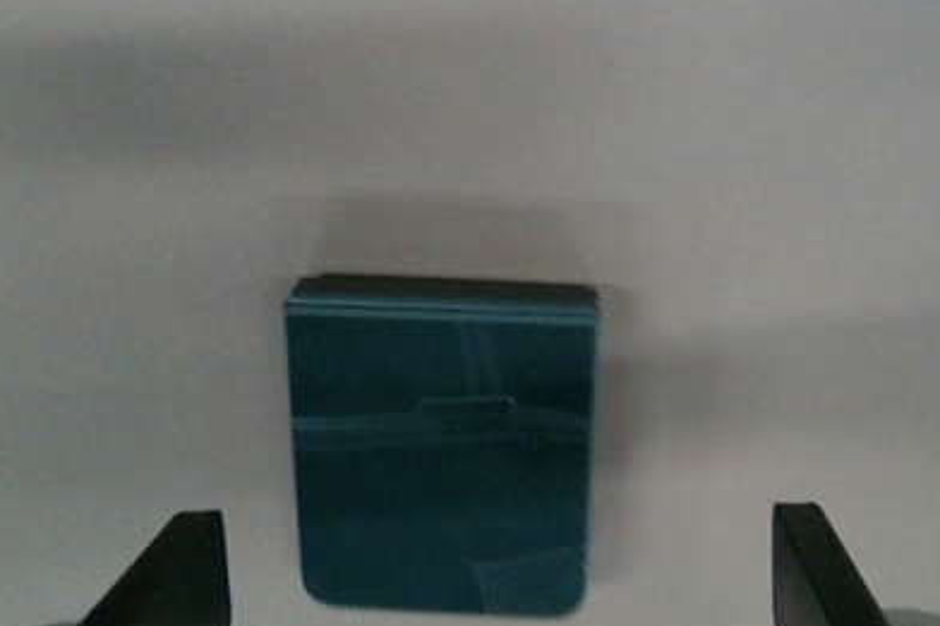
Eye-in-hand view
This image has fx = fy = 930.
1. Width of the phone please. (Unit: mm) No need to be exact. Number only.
69
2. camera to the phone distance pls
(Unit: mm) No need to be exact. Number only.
214
